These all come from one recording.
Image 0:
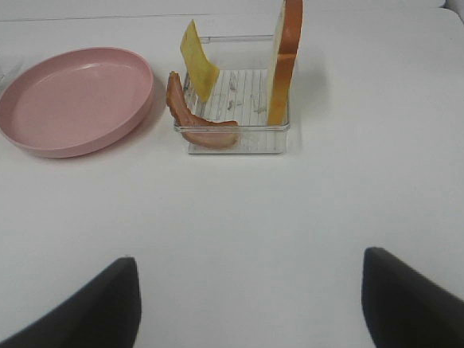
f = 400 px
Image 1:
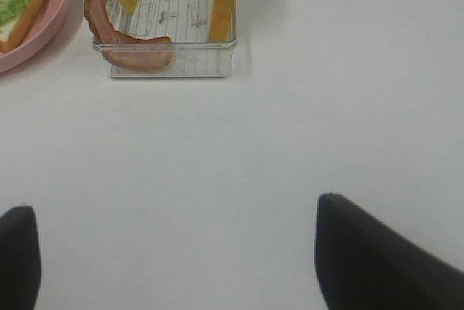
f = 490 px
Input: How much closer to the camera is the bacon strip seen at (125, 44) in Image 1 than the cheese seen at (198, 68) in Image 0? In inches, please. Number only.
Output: 3.3
